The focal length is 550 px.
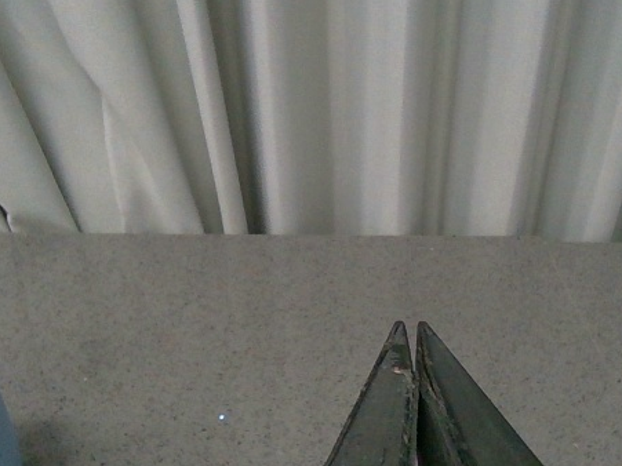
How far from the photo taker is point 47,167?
0.665 metres

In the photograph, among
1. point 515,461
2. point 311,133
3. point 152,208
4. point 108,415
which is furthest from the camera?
point 152,208

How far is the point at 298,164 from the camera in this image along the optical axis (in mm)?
648

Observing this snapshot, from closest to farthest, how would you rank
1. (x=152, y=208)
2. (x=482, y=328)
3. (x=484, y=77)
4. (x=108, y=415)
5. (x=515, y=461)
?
(x=515, y=461)
(x=108, y=415)
(x=482, y=328)
(x=484, y=77)
(x=152, y=208)

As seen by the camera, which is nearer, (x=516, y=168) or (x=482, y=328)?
(x=482, y=328)

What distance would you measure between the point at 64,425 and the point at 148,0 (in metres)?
0.401

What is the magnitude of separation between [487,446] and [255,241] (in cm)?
60.2

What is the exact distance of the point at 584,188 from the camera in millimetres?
636

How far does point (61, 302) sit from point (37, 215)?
0.521 ft

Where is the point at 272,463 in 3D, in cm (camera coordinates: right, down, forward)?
(-2.7, 16.7, 40.6)

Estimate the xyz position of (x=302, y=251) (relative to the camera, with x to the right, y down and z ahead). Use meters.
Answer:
(-0.009, 0.021, 0.643)

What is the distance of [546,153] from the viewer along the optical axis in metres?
0.641

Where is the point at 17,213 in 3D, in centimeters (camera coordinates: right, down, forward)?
(-35.2, -2.5, 68.2)

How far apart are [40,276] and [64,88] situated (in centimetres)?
21.1

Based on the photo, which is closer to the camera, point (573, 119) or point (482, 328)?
point (482, 328)

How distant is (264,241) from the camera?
2.178 feet

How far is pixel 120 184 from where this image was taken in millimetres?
664

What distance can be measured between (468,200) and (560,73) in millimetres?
180

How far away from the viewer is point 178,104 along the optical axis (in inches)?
24.30

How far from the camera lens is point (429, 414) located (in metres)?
0.079

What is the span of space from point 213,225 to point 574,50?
0.470m

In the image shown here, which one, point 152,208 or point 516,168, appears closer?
point 516,168

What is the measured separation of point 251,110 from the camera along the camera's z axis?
0.616 meters
